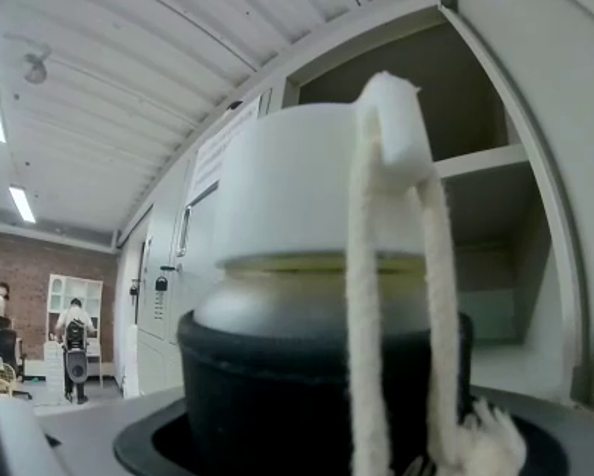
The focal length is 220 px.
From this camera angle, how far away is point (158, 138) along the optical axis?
1.842 meters

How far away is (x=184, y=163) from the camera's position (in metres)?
0.553

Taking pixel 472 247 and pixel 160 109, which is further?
pixel 160 109

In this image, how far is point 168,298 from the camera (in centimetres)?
41.6

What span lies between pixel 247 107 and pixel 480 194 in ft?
1.265

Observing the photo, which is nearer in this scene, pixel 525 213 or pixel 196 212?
pixel 525 213

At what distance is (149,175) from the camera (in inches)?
91.36

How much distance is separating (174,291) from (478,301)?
0.637 m

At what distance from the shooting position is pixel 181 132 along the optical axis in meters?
1.825

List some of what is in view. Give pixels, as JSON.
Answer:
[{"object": "white lid", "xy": [294, 191]}, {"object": "white cord", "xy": [366, 390]}]

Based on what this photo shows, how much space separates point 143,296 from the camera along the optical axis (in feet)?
1.870

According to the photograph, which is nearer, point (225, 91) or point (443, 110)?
point (443, 110)

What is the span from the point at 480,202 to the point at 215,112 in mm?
1895

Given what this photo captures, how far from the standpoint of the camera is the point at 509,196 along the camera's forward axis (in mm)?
187

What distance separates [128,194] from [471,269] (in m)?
3.468

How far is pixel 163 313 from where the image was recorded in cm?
42.2

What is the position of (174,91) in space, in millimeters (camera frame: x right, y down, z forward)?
(-900, -1076, 1432)

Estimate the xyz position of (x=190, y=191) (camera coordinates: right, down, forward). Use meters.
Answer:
(-0.220, -0.099, 0.449)
